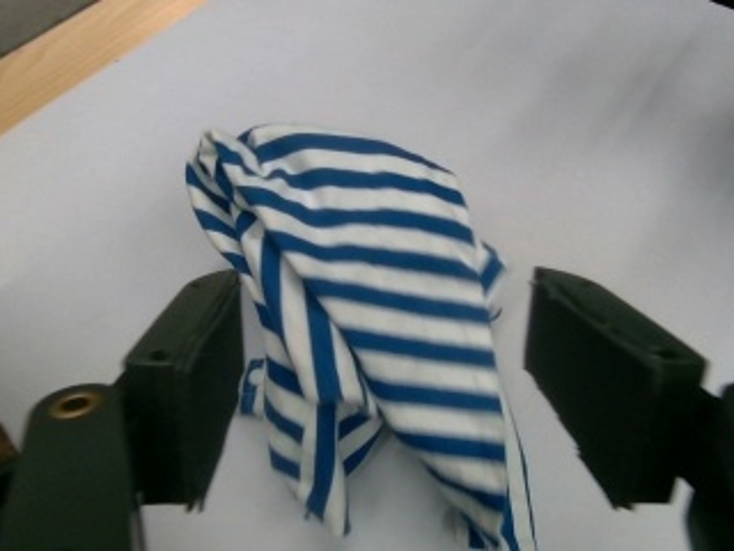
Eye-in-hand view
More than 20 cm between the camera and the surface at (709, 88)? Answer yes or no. yes
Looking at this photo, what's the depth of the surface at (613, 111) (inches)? 15.4 in
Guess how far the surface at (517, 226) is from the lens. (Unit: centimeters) 33.6 cm
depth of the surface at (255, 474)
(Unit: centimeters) 25.0 cm
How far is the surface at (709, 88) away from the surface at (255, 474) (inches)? 17.4 in
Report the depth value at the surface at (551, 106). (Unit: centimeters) 38.9 cm
